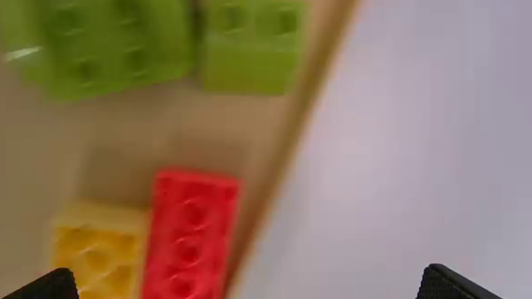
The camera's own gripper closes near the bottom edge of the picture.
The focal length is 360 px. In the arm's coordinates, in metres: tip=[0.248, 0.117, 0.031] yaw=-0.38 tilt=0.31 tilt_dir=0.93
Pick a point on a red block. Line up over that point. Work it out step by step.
Red block: pixel (191, 244)
Going straight down, the gripper lands at: (238, 218)
Gap right in the image ~ -0.020 m
Gap up in the image ~ -0.010 m
Image right, in the arm's axes = (cos(yaw), sin(yaw)) = (cos(-0.38), sin(-0.38)) = (0.929, -0.371)
Image up, in the arm's axes = (-sin(yaw), cos(yaw)) = (0.371, 0.929)
Move = gap right * image right + gap up * image up = -0.020 * (0.929, -0.371) + (-0.010) * (0.371, 0.929) = (-0.022, -0.002) m
Goal = tip + move = (0.248, 0.117) + (-0.022, -0.002) = (0.226, 0.115) m
Length of the move = sqrt((-0.022)**2 + (-0.002)**2) = 0.022 m
Lined up before moving (within 0.02 m)? 0.022 >= 0.02, so no
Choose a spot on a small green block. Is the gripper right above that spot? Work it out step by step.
Small green block: pixel (254, 46)
Going straight down, the gripper lands at: (238, 218)
Gap right in the image ~ 0.005 m
Gap up in the image ~ 0.068 m
Image right, in the arm's axes = (cos(yaw), sin(yaw)) = (cos(-0.38), sin(-0.38)) = (0.929, -0.371)
Image up, in the arm's axes = (-sin(yaw), cos(yaw)) = (0.371, 0.929)
Move = gap right * image right + gap up * image up = 0.005 * (0.929, -0.371) + 0.068 * (0.371, 0.929) = (0.030, 0.061) m
Goal = tip + move = (0.248, 0.117) + (0.030, 0.061) = (0.278, 0.178) m
Length of the move = sqrt(0.030**2 + 0.061**2) = 0.068 m
Lined up (within 0.02 m)? 0.068 >= 0.02, so no
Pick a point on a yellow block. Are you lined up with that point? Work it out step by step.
Yellow block: pixel (99, 277)
Going straight down, the gripper lands at: (238, 218)
Gap right in the image ~ -0.054 m
Gap up in the image ~ -0.016 m
Image right, in the arm's axes = (cos(yaw), sin(yaw)) = (cos(-0.38), sin(-0.38)) = (0.929, -0.371)
Image up, in the arm's axes = (-sin(yaw), cos(yaw)) = (0.371, 0.929)
Move = gap right * image right + gap up * image up = -0.054 * (0.929, -0.371) + (-0.016) * (0.371, 0.929) = (-0.056, 0.005) m
Goal = tip + move = (0.248, 0.117) + (-0.056, 0.005) = (0.192, 0.122) m
Length of the move = sqrt((-0.056)**2 + 0.005**2) = 0.056 m
Lined up (within 0.02 m)? 0.056 >= 0.02, so no
